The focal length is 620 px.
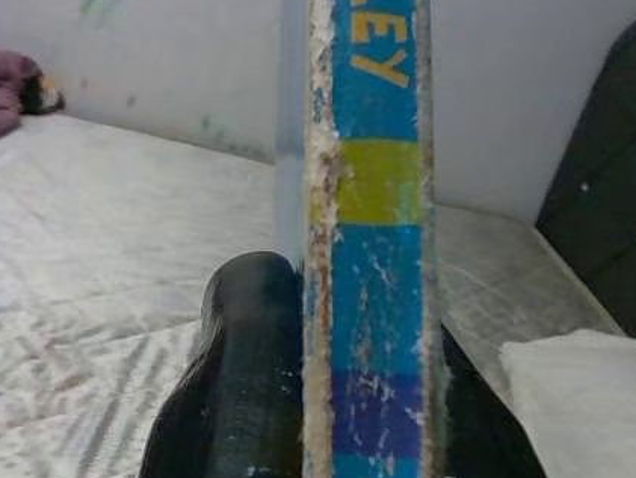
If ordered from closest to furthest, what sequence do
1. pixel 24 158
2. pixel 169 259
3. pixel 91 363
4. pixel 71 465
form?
pixel 71 465 → pixel 91 363 → pixel 169 259 → pixel 24 158

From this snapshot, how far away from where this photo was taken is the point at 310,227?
62mm

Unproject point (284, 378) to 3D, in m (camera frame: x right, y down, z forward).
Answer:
(-0.004, 0.016, 0.068)

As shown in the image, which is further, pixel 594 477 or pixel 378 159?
pixel 594 477

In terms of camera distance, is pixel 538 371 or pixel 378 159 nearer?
pixel 378 159

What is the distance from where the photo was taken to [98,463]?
0.563 metres

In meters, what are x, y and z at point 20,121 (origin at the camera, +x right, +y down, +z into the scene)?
(-0.646, -0.254, 1.300)

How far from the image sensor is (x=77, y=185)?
1103mm

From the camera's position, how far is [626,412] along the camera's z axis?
0.659 m

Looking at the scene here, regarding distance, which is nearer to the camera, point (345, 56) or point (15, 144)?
point (345, 56)

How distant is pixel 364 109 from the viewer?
6.3cm

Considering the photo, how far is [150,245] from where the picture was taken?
3.160 feet

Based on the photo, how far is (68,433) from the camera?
23.03 inches

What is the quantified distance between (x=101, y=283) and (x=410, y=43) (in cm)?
83.7

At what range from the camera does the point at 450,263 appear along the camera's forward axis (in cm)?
121.8

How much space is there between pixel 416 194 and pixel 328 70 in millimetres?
15

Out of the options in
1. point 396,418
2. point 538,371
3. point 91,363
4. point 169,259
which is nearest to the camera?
point 396,418

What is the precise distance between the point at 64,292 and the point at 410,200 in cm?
81.6

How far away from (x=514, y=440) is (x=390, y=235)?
0.028 meters

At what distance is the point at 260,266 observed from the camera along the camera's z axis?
9.1 cm

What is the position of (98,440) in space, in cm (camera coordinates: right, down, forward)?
(-21.6, 19.9, 58.7)

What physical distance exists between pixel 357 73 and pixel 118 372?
683 millimetres

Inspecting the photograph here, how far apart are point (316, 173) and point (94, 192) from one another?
1110 millimetres
